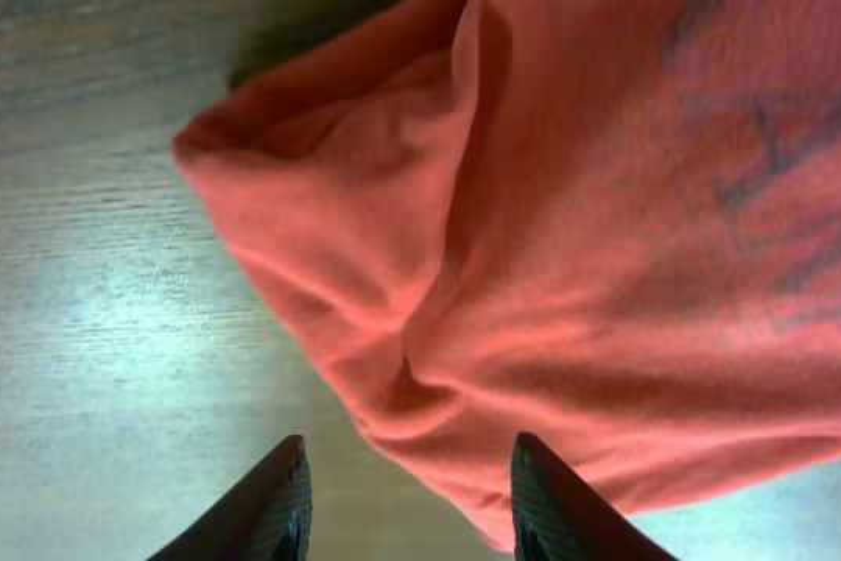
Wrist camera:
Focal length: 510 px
Prompt: my fingertips and the red cloth at [556, 200]: how far apart in cm?
Response: 7.7 cm

